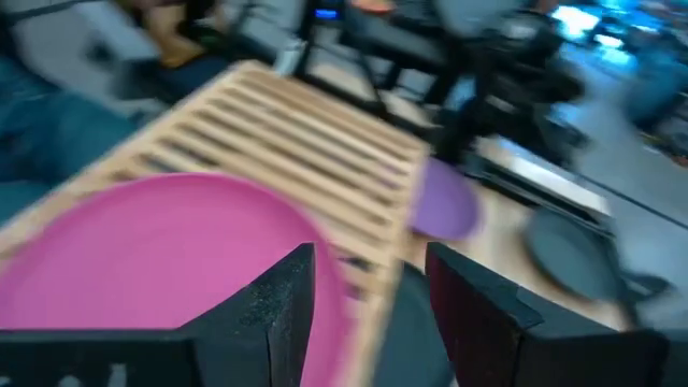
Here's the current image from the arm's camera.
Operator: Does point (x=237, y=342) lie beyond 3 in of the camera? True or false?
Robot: False.
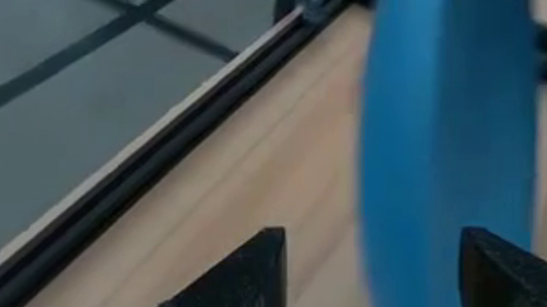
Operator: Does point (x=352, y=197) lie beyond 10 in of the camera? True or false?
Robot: True.
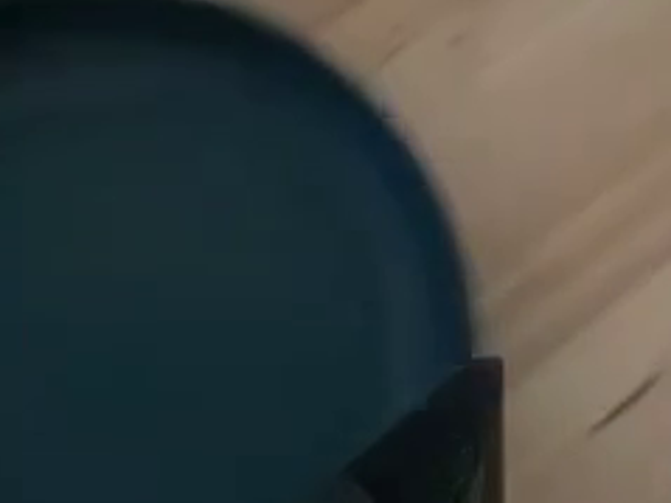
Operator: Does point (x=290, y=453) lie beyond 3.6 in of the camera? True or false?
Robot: True.
